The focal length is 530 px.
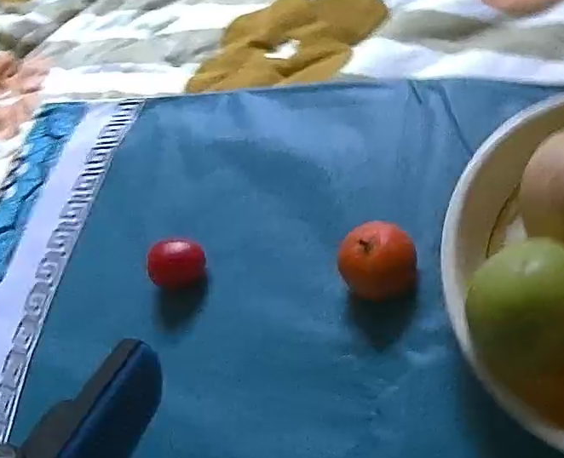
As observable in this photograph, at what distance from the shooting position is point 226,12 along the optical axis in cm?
80.1

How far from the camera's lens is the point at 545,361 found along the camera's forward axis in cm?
16.7

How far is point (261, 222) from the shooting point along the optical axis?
311 mm

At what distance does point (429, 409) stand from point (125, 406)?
16.4 cm

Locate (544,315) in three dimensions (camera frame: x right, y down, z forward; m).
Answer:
(0.091, 0.032, 0.165)

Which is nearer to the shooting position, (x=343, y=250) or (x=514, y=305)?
(x=514, y=305)

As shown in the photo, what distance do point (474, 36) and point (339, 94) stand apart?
1.209 feet

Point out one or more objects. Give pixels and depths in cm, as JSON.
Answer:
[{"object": "small orange-red fruit", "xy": [377, 261], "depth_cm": 23.9}, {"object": "cream bowl", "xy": [458, 231], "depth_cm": 22.8}, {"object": "small red fruit", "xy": [175, 263], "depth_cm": 28.8}]

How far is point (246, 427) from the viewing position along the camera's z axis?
24.7 cm

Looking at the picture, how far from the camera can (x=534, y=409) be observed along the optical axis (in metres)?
0.179

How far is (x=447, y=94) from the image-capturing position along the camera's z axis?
0.314 meters

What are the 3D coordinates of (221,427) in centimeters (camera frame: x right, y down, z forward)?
(-3.3, 10.0, 25.1)

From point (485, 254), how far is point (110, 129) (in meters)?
0.310

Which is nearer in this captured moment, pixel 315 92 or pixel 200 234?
pixel 200 234

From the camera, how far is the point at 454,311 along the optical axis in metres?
0.209

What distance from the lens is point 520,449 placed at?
197mm

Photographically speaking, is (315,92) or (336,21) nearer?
(315,92)

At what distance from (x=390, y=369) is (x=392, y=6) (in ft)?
1.886
